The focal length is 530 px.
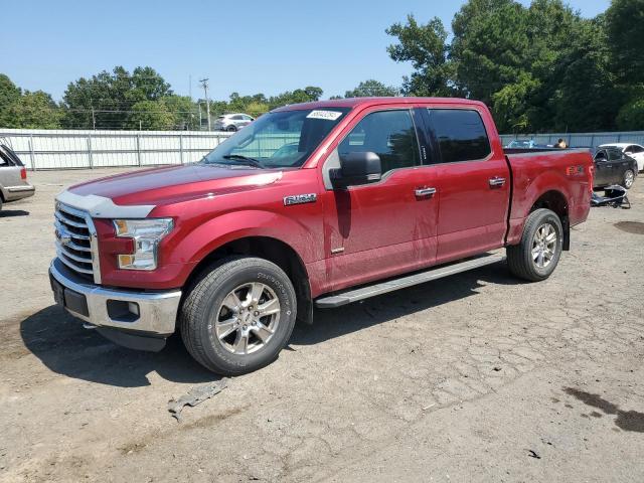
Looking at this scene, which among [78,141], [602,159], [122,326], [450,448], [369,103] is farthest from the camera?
[78,141]

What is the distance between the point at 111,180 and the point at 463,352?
319 centimetres

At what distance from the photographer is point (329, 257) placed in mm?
4238

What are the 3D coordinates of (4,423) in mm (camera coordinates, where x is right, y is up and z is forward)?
(-1974, -1129, 3275)

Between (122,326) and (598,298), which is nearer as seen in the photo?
(122,326)

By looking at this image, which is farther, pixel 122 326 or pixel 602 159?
pixel 602 159

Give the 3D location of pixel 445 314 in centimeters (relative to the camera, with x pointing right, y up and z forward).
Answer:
(123, -73, 525)

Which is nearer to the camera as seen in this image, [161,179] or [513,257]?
[161,179]

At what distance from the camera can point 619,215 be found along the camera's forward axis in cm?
1202

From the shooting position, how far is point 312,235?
411 cm

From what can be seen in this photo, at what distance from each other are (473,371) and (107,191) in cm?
300

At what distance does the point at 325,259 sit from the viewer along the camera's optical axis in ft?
13.8

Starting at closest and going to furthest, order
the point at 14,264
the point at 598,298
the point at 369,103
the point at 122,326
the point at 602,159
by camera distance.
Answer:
the point at 122,326 → the point at 369,103 → the point at 598,298 → the point at 14,264 → the point at 602,159

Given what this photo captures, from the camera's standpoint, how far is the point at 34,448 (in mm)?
3014

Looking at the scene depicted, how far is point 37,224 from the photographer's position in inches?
424

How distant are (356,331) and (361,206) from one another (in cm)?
120

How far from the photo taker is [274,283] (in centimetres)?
392

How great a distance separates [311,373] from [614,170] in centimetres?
1671

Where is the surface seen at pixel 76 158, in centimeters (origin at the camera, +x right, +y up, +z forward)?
(-1351, 458, 2905)

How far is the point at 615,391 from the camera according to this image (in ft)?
12.0

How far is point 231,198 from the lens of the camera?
369 centimetres

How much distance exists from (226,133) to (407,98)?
104ft

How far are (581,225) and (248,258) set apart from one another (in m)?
8.89
